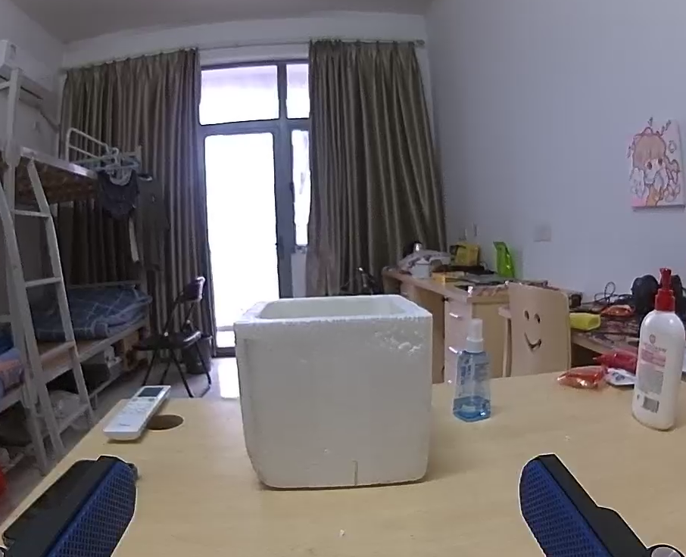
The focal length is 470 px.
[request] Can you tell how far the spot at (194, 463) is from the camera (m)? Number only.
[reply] 0.457
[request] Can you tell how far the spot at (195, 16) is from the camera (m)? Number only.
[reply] 3.578
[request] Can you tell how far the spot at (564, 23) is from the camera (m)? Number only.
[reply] 1.794
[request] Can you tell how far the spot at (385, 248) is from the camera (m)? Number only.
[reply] 3.908
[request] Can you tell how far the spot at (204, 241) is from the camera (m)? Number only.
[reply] 3.804
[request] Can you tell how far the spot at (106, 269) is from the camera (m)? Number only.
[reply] 3.653
